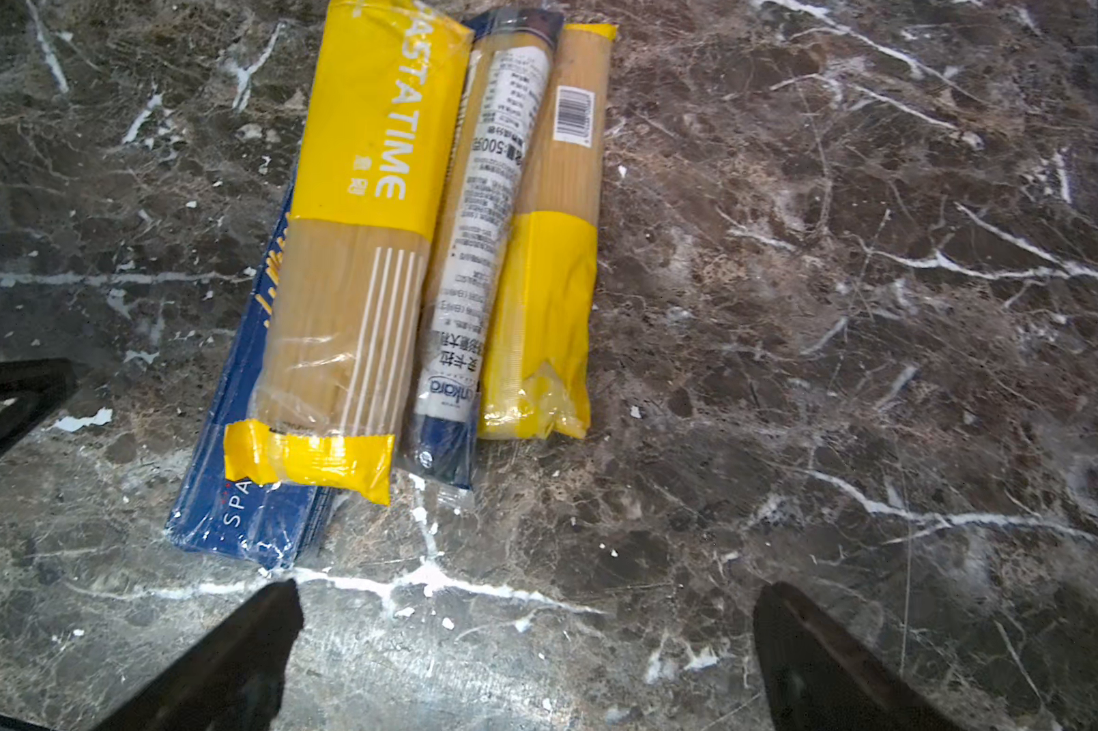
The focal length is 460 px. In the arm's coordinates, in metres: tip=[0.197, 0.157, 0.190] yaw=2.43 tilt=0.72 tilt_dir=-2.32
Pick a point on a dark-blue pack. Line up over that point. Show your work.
Dark-blue pack: at (243, 508)
Spot straight below the gripper: (509, 517)
Gap right in the image ~ -0.136 m
Gap up in the image ~ 0.008 m
Image right, in the arm's axes = (cos(yaw), sin(yaw)) = (cos(2.43), sin(2.43)) = (-0.757, 0.653)
Image up, in the arm's axes = (-sin(yaw), cos(yaw)) = (-0.653, -0.757)
Move = gap right * image right + gap up * image up = -0.136 * (-0.757, 0.653) + 0.008 * (-0.653, -0.757) = (0.098, -0.095) m
New position = tip + move = (0.197, 0.157) + (0.098, -0.095) = (0.295, 0.062) m
Length of the move = sqrt(0.098**2 + (-0.095)**2) = 0.136 m
Already lined up (within 0.02 m)? 0.136 >= 0.02, so no
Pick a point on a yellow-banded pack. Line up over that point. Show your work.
Yellow-banded pack: at (548, 274)
Spot straight below the gripper: (509, 517)
Gap right in the image ~ 0.022 m
Gap up in the image ~ 0.128 m
Image right, in the arm's axes = (cos(yaw), sin(yaw)) = (cos(2.43), sin(2.43)) = (-0.757, 0.653)
Image up, in the arm's axes = (-sin(yaw), cos(yaw)) = (-0.653, -0.757)
Move = gap right * image right + gap up * image up = 0.022 * (-0.757, 0.653) + 0.128 * (-0.653, -0.757) = (-0.100, -0.083) m
New position = tip + move = (0.197, 0.157) + (-0.100, -0.083) = (0.097, 0.074) m
Length of the move = sqrt((-0.100)**2 + (-0.083)**2) = 0.130 m
Already lined up (within 0.02 m)? 0.130 >= 0.02, so no
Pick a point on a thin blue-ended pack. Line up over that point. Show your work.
Thin blue-ended pack: at (484, 226)
Spot straight below the gripper: (509, 517)
Gap right in the image ~ -0.016 m
Gap up in the image ~ 0.147 m
Image right, in the arm's axes = (cos(yaw), sin(yaw)) = (cos(2.43), sin(2.43)) = (-0.757, 0.653)
Image up, in the arm's axes = (-sin(yaw), cos(yaw)) = (-0.653, -0.757)
Move = gap right * image right + gap up * image up = -0.016 * (-0.757, 0.653) + 0.147 * (-0.653, -0.757) = (-0.084, -0.122) m
New position = tip + move = (0.197, 0.157) + (-0.084, -0.122) = (0.113, 0.035) m
Length of the move = sqrt((-0.084)**2 + (-0.122)**2) = 0.148 m
Already lined up (within 0.02 m)? 0.148 >= 0.02, so no
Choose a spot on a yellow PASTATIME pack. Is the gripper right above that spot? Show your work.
Yellow PASTATIME pack: at (364, 226)
Spot straight below the gripper: (509, 517)
Gap right in the image ~ -0.076 m
Gap up in the image ~ 0.139 m
Image right, in the arm's axes = (cos(yaw), sin(yaw)) = (cos(2.43), sin(2.43)) = (-0.757, 0.653)
Image up, in the arm's axes = (-sin(yaw), cos(yaw)) = (-0.653, -0.757)
Move = gap right * image right + gap up * image up = -0.076 * (-0.757, 0.653) + 0.139 * (-0.653, -0.757) = (-0.033, -0.155) m
New position = tip + move = (0.197, 0.157) + (-0.033, -0.155) = (0.164, 0.002) m
Length of the move = sqrt((-0.033)**2 + (-0.155)**2) = 0.158 m
Lined up (within 0.02 m)? 0.158 >= 0.02, so no
